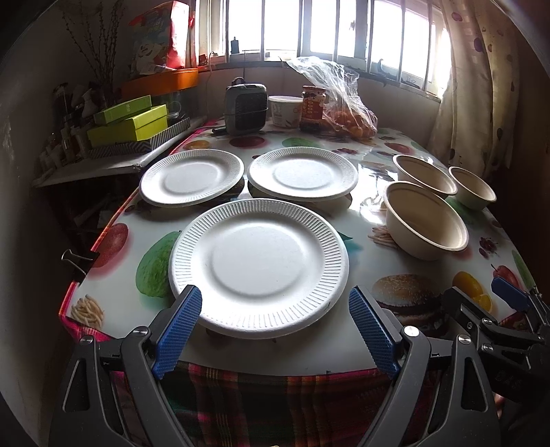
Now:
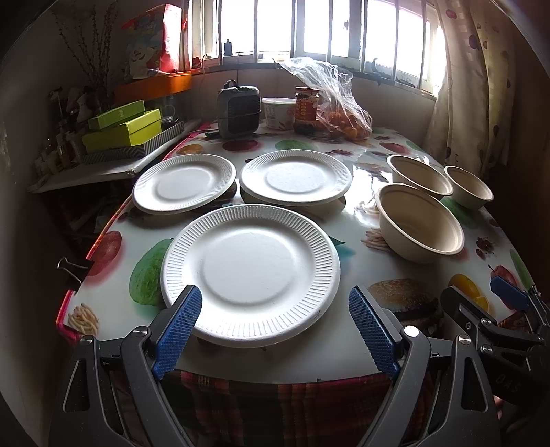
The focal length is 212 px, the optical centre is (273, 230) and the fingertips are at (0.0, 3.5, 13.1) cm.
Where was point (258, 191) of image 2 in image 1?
[267, 186]
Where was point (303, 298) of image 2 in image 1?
[312, 291]
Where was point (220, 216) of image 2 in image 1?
[229, 209]
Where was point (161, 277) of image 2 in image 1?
[169, 269]
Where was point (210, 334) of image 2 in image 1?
[219, 325]
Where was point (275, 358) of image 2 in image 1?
[285, 349]
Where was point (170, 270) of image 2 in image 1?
[178, 262]
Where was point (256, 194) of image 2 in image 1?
[265, 189]
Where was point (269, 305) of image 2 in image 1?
[279, 297]
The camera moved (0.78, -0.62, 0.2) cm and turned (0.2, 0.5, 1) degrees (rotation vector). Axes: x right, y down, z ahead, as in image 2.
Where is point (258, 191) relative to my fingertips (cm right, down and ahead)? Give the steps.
Match in image 1: (267, 186)
Lens distortion: small
With the camera's turn undone = (267, 186) rotated by (-0.2, -0.5, -1) degrees = (264, 187)
Parallax in x = 264 - 258 = 6 px, too small to triangulate
Estimated depth: about 28.7 cm
Right of the camera = (x - centre x) * depth / focal length = (258 - 273) * 28.7 / 212 = -2.0 cm
Down from the camera = (y - centre y) * depth / focal length = (191 - 230) * 28.7 / 212 = -5.3 cm
Offset = (right, down, depth) - fingertips = (-2.0, -5.3, 28.7) - (0.0, 3.5, 13.1) = (-2.0, -8.8, 15.6) cm
Between the fingers? no
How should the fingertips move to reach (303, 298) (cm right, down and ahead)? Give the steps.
Match in image 1: (312, 291)
Lens distortion: small
With the camera's turn undone = (312, 291) rotated by (-0.2, -0.5, -1) degrees = (311, 291)
Parallax in x = 311 - 303 = 8 px, too small to triangulate
Estimated depth: about 17.2 cm
Right of the camera: about 2.5 cm
Down from the camera: about 5.8 cm
Offset = (right, down, depth) - fingertips = (2.5, 5.8, 17.2) - (0.0, 3.5, 13.1) = (2.5, 2.3, 4.1) cm
Between the fingers? no
